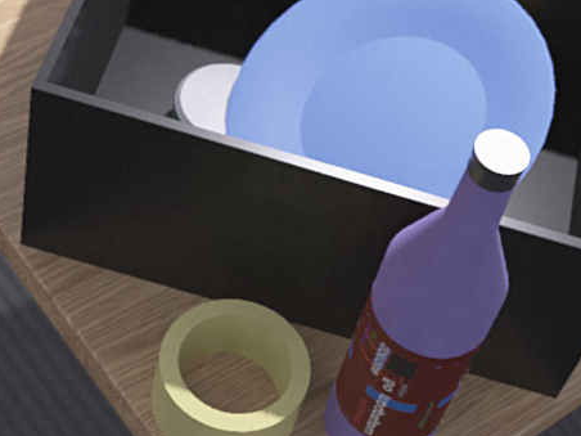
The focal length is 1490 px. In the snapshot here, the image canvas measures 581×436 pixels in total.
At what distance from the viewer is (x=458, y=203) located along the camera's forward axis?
82.2cm

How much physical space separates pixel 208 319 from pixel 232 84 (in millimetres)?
222

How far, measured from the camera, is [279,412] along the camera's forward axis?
968mm

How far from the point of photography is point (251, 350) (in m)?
1.04

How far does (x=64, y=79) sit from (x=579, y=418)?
1.14m

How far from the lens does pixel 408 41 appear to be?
1127 mm

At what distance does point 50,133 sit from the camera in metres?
0.96

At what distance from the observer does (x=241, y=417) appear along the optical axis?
3.153ft

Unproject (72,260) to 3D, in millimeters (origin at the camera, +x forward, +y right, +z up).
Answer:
(1068, -155, -30)

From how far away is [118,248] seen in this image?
104.6 cm

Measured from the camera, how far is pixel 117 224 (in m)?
1.02

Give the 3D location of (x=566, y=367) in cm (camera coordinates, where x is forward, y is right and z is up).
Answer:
(103.8, 19.3, -10.5)
